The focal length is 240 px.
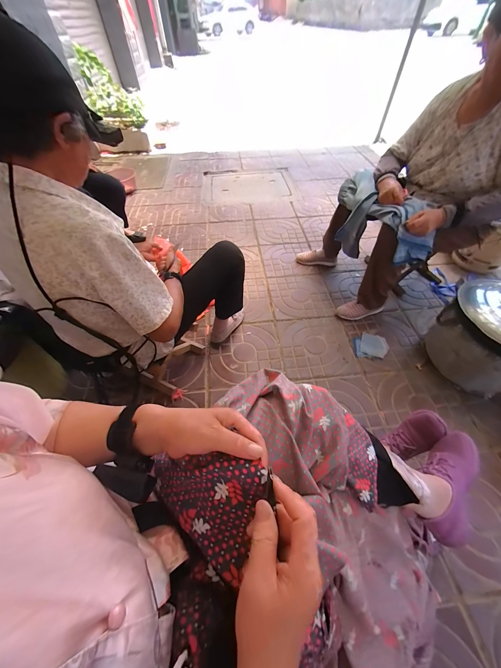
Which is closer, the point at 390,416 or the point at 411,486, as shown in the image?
the point at 411,486

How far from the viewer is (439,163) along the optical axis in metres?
0.849

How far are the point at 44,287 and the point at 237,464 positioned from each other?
0.500 metres

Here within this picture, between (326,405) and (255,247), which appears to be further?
(255,247)

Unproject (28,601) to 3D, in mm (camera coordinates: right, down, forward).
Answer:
(-130, 156, 139)

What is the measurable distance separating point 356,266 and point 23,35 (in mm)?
1392

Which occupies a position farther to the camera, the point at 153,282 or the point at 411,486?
the point at 153,282

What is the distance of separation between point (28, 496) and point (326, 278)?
1.360 metres

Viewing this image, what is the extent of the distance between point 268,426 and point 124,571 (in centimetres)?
24.4

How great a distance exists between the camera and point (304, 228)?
1640 millimetres

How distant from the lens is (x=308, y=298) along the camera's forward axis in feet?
4.027

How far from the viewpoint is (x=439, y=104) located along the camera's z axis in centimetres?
83.5

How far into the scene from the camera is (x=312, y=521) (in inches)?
8.52

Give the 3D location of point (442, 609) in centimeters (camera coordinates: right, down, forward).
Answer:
(48.2, 69.0, 59.8)

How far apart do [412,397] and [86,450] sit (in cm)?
102.1

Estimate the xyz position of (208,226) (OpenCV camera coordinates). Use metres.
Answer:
(-0.294, -0.753, 1.671)

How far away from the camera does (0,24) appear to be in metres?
0.376

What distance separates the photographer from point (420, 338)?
1087 mm

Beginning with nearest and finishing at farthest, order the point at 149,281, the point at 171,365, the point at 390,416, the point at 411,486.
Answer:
the point at 411,486
the point at 149,281
the point at 390,416
the point at 171,365

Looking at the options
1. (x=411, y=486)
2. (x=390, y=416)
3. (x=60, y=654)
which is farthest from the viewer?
(x=390, y=416)

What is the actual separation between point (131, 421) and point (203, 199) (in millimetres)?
2057

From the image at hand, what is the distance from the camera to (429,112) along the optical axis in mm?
859

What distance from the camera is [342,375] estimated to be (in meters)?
0.970
